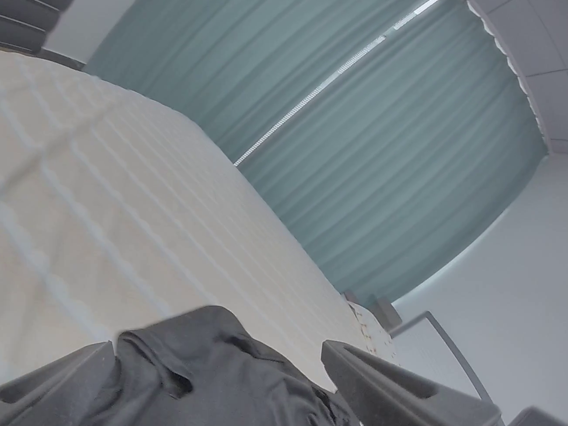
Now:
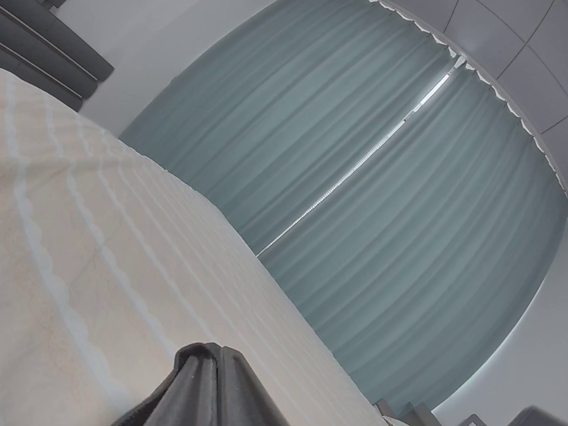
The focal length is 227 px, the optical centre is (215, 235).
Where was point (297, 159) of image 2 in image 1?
[272, 70]
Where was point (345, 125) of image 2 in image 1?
[321, 37]
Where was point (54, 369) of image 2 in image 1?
[132, 228]
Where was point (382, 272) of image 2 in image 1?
[351, 178]
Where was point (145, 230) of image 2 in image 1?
[148, 155]
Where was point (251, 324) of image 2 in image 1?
[228, 213]
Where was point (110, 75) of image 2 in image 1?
[72, 2]
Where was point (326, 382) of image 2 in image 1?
[291, 261]
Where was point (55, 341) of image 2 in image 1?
[128, 217]
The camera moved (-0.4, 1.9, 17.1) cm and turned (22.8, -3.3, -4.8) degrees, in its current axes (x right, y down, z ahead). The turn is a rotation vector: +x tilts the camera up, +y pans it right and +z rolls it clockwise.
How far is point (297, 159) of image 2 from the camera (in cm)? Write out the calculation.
In image 1: (272, 70)
Lens distortion: too large to triangulate
Depth by eye ≈ 140.0 cm
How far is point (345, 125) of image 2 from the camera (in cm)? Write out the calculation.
In image 1: (321, 37)
Lens distortion: too large to triangulate
Depth by eye ≈ 130.4 cm
